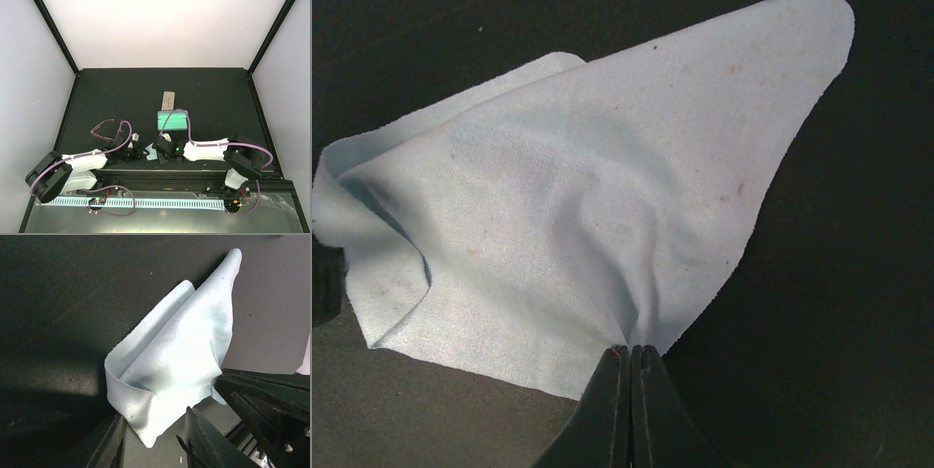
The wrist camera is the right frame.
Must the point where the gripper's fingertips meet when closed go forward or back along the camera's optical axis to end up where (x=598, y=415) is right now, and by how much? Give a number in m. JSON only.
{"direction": "back", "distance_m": 0.035}

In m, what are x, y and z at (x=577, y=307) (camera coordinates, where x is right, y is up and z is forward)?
(-0.011, -0.019, 0.098)

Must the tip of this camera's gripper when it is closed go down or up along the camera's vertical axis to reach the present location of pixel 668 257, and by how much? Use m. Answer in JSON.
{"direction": "up", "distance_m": 0.028}

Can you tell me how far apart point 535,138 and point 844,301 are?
8.6 centimetres

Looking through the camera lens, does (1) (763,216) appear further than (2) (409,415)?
No

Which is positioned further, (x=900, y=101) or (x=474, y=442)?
(x=474, y=442)

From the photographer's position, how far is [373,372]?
0.12 m

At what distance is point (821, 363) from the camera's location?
3.64 inches

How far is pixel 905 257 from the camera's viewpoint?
8.8 cm

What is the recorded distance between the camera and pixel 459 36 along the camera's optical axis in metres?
0.11

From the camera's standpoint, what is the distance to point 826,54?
3.49 inches

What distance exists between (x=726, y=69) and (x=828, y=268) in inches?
2.13

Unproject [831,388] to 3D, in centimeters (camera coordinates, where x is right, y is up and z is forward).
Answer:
(5.2, -3.7, 9.2)

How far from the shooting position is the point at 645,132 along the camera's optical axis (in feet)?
0.31

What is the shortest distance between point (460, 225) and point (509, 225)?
1.4cm

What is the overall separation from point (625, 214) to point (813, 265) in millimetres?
48

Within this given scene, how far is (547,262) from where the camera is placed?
98mm

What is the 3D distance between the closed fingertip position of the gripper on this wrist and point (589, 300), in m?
0.02

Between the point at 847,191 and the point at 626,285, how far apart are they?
5.8cm

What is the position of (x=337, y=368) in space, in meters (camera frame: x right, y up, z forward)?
(-0.089, -0.042, 0.119)

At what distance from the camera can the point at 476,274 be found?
10.3 cm

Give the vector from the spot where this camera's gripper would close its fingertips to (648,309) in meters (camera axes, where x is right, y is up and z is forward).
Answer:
(0.005, 0.014, 0.002)

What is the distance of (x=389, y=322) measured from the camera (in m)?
0.11

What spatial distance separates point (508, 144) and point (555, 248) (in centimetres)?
3.0

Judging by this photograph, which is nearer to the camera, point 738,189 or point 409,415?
point 738,189
